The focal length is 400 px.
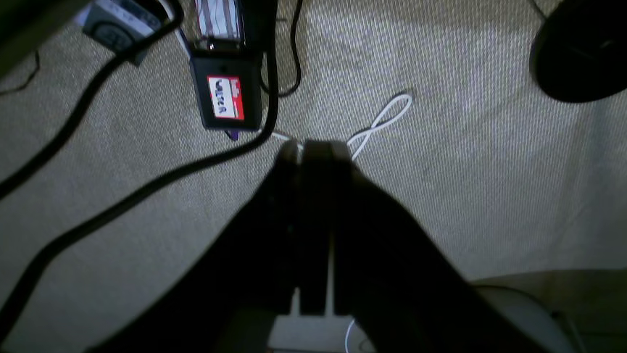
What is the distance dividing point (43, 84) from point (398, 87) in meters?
0.493

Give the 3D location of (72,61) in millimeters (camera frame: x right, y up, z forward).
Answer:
(-313, 149, 535)

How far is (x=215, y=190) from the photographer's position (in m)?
0.702

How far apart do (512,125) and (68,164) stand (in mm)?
719

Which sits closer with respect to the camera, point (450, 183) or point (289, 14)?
point (289, 14)

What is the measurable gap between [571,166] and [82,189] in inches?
33.70

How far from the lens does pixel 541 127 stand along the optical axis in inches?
24.92

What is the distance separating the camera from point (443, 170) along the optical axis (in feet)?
2.276

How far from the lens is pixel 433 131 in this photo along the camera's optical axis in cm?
63.7

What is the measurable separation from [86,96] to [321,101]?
0.332m

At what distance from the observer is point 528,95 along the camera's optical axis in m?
0.594

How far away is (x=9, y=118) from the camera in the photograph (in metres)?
0.597

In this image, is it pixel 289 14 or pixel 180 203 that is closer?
pixel 289 14

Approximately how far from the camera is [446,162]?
68.3 cm

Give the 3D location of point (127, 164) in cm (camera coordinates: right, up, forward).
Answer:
(-30.4, 1.9, 66.0)

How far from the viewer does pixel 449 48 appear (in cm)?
54.4

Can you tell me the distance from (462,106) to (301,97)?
244 millimetres

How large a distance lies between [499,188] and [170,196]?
0.597 m

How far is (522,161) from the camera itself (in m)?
0.681

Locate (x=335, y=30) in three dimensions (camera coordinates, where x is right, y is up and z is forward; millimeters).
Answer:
(29, 187, 528)
